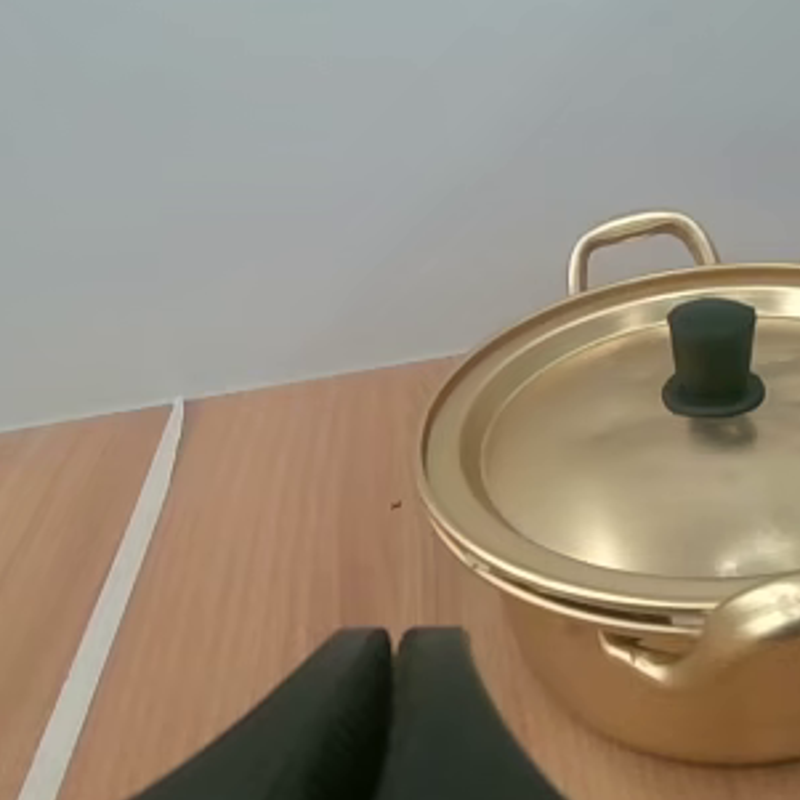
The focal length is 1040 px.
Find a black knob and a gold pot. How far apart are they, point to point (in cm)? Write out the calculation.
Black knob: pixel (710, 333), depth ≈ 26.7 cm
Gold pot: pixel (734, 482), depth ≈ 25.2 cm
Difference across the image ≈ 3.8 cm
Depth difference = 26.7 - 25.2 = 1.5 cm
Total distance = √(difference across the image² + depth difference²) = √(3.8² + 1.5²) = 4.1 cm
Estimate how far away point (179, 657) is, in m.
0.343
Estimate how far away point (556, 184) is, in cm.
45.8
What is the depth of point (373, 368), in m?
0.501
